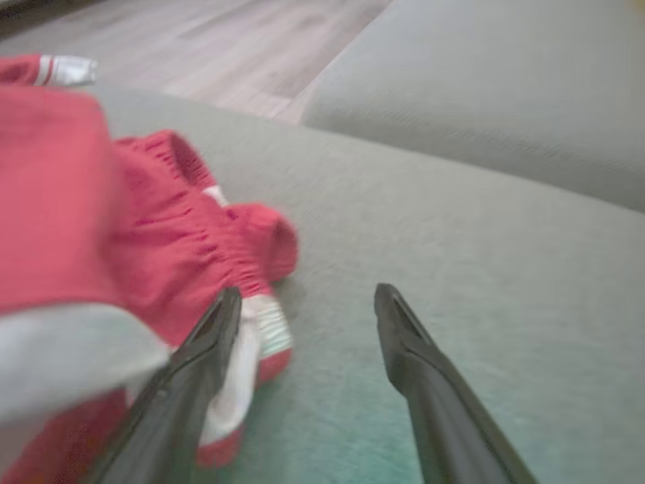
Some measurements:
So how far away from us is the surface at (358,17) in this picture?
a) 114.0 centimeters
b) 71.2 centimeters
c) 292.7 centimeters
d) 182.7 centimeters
d) 182.7 centimeters

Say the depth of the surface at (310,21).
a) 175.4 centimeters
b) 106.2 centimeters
a) 175.4 centimeters

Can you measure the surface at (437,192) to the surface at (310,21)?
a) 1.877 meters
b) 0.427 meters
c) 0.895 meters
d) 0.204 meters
a) 1.877 meters

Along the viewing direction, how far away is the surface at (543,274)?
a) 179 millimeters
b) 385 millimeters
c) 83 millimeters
a) 179 millimeters

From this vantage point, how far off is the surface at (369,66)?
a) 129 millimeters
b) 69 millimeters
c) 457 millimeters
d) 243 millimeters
c) 457 millimeters

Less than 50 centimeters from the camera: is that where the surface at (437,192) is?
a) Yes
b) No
a) Yes

